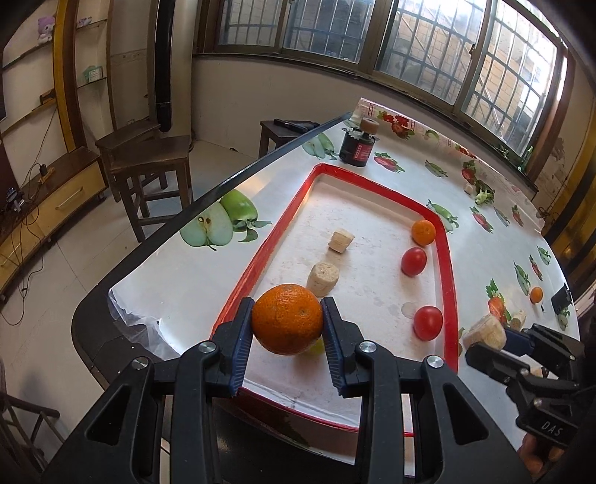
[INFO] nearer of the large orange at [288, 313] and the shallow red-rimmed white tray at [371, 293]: the large orange
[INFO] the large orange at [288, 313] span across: 3.4 centimetres
